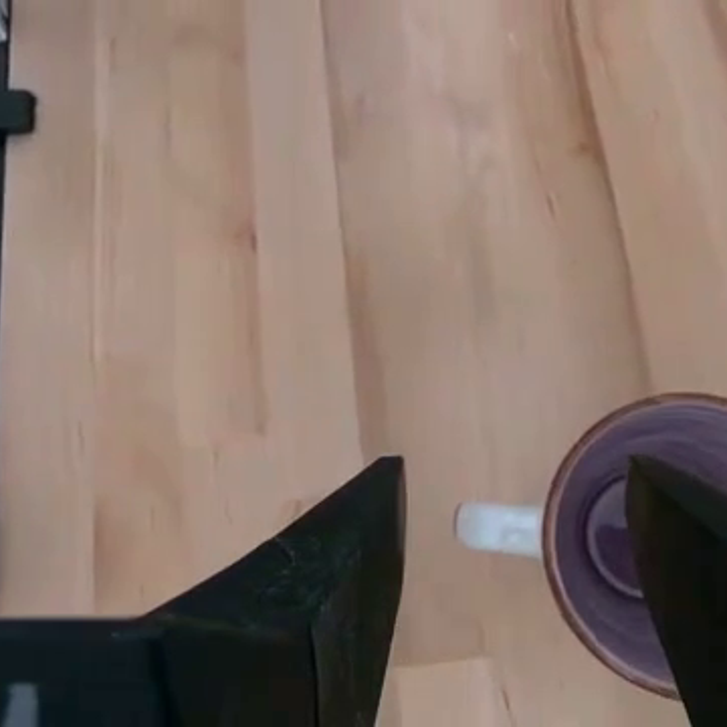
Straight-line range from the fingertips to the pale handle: 111 mm.
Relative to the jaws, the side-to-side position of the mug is 64 mm to the right.
